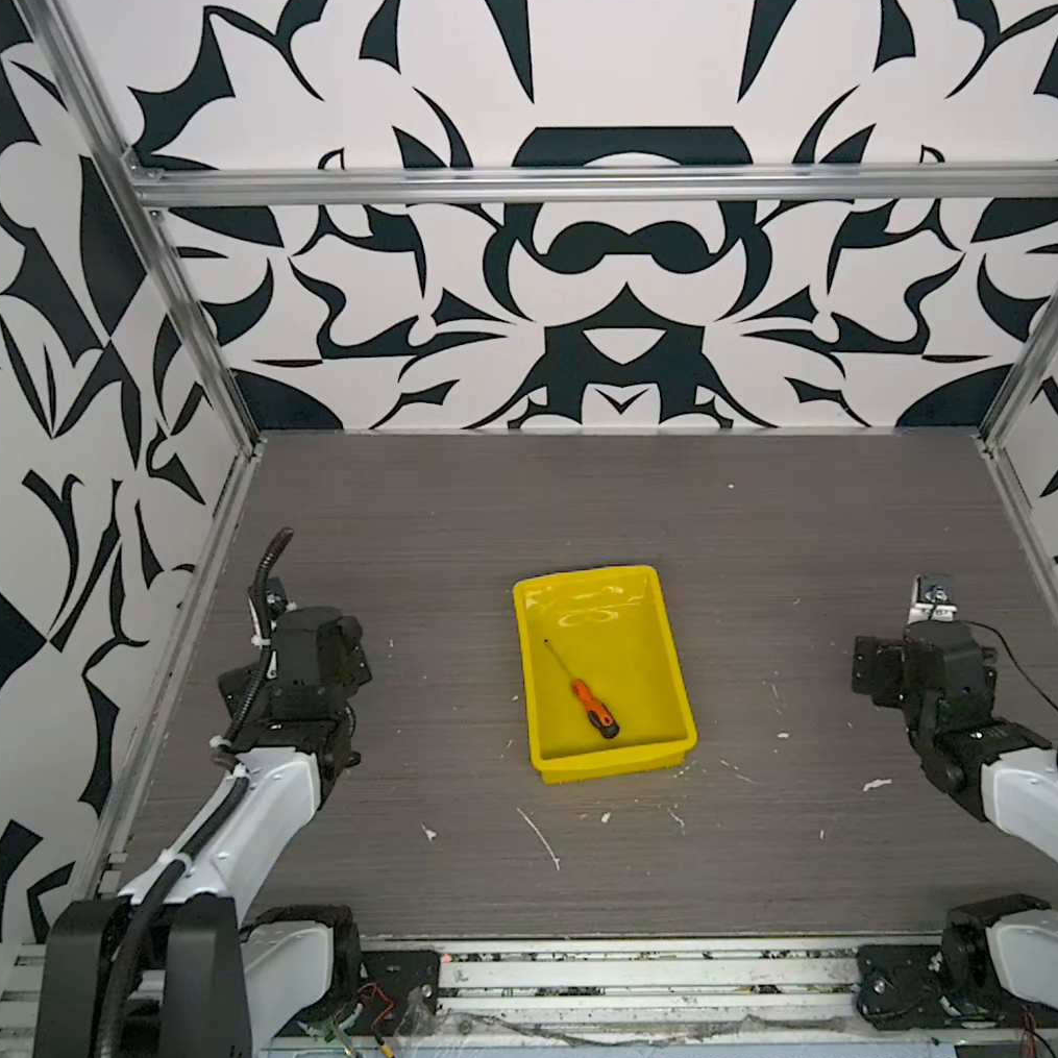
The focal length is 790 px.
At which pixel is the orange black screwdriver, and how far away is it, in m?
(597, 718), 0.913 m
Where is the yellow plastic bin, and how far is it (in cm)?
(608, 692), 94.6 cm
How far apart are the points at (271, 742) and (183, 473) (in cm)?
63.2
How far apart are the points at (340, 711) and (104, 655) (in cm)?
41.1
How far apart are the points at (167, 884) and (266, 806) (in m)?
0.098
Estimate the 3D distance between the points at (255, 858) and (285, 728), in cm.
13.2
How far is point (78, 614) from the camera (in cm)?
89.0
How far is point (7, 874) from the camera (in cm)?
77.2
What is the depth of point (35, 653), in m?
0.823
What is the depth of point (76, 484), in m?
0.884
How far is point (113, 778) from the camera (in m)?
0.943
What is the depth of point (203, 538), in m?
1.181
